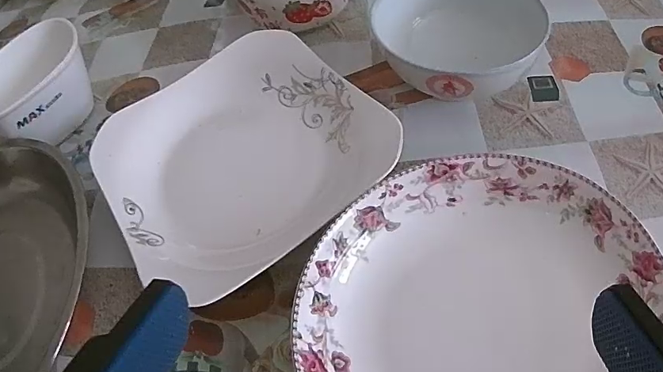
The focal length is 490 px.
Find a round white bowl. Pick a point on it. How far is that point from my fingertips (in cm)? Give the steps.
Where the fingertips would meet: pixel (390, 275), depth ~ 12.9 cm
Round white bowl: pixel (459, 32), depth ~ 33.2 cm
Ahead = object depth - fingertip depth = 33.2 - 12.9 = 20.3 cm
Right of the fingertips ~ 4.9 cm
Down from the fingertips ~ -11.3 cm
Straight-line distance = sqrt(ahead**2 + right**2 + down**2) = sqrt(20.3**2 + 4.9**2 + (-11.3)**2) = 23.7 cm
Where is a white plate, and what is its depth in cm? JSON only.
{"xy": [450, 371], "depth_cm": 20.9}
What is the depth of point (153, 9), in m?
0.445
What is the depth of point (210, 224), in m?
0.272
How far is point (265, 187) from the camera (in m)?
0.286
